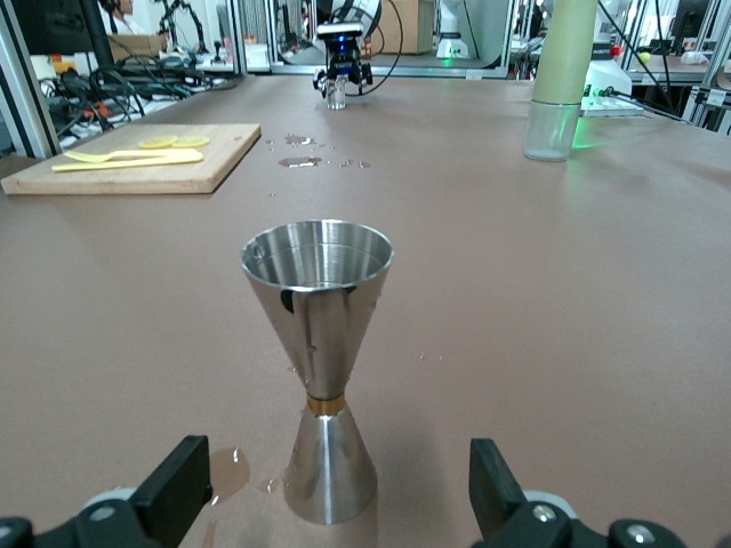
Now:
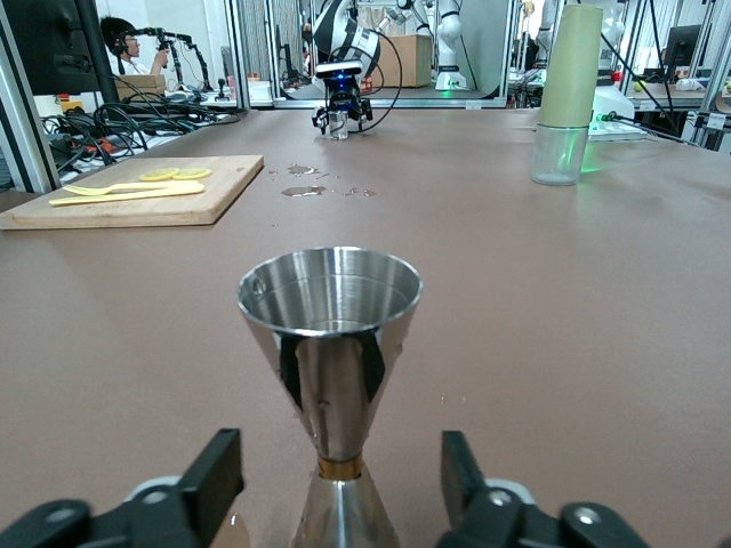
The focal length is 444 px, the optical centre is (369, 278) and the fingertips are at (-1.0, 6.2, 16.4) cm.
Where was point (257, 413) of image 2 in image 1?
[255, 367]
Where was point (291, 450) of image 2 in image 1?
[285, 398]
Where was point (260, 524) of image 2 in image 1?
[258, 457]
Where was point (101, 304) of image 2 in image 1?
[107, 267]
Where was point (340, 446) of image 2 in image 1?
[325, 385]
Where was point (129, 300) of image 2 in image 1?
[134, 264]
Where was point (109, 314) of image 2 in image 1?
[116, 276]
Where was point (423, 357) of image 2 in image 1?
[406, 321]
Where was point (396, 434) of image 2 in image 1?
[378, 386]
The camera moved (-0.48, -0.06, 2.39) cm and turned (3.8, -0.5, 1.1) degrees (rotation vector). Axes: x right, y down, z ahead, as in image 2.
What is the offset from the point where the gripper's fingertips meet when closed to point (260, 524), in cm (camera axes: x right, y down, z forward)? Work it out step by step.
Same point in image 1: (258, 457)
Lens distortion: small
With the camera's turn undone = (258, 457) rotated by (-3.8, 0.5, -1.1) degrees = (263, 494)
Parallax in y = 494 - 524 = -30 px
Pixels from centre = 494 - 278 = 216 px
Depth = (focal length * move down - pixels from centre * move ahead) / parallax = (444 * (-0.06) - 216 * 2.39) / (-30) = (-26.64 - 516.24) / (-30) = -542.88 / (-30) = 18.1 cm
Right of the camera = (x - centre x) * depth / focal length = (260 - 369) * 18.1 / 444 = -4.4 cm
Down from the camera = (y - centre y) * depth / focal length = (524 - 278) * 18.1 / 444 = 10.0 cm
From the fingertips = (right, down, depth) - fingertips = (-4.4, 10.0, 18.1) - (-1.0, 6.2, 16.4) = (-3.4, 3.8, 1.7) cm
If I closed now, would that point be between the fingertips? no
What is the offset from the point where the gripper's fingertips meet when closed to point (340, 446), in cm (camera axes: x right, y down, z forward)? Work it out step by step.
Same point in image 1: (325, 385)
Lens distortion: small
With the camera's turn undone = (325, 385) rotated by (-3.8, 0.5, -1.1) degrees = (331, 417)
Parallax in y = 417 - 446 = -29 px
Pixels from centre = 417 - 278 = 139 px
Depth = (focal length * move down - pixels from centre * move ahead) / parallax = (444 * (-0.06) - 139 * 2.39) / (-29) = (-26.64 - 332.21) / (-29) = -358.85 / (-29) = 12.4 cm
Right of the camera = (x - centre x) * depth / focal length = (340 - 369) * 12.4 / 444 = -0.8 cm
Down from the camera = (y - centre y) * depth / focal length = (446 - 278) * 12.4 / 444 = 4.7 cm
From the fingertips = (right, down, depth) - fingertips = (-0.8, 4.7, 12.4) - (-1.0, 6.2, 16.4) = (0.2, -1.5, -4.0) cm
If I closed now, would that point be between the fingertips? no
